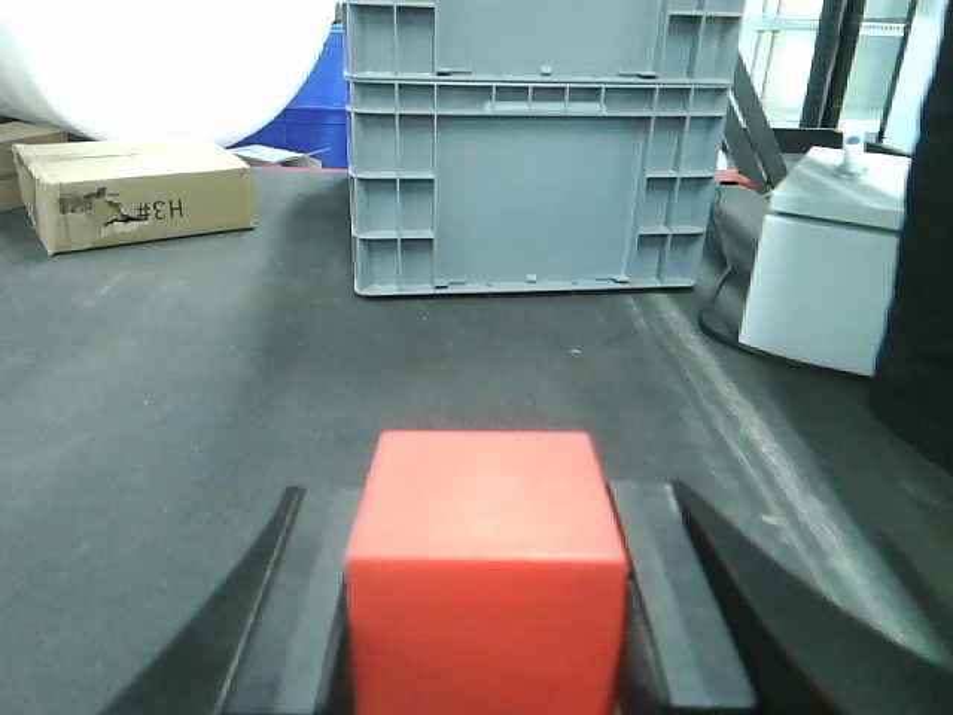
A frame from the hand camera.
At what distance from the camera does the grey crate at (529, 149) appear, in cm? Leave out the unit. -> 76.4
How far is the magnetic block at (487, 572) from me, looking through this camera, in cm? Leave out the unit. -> 8.8
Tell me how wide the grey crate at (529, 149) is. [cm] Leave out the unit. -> 21.6
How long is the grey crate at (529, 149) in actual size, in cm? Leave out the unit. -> 38.4
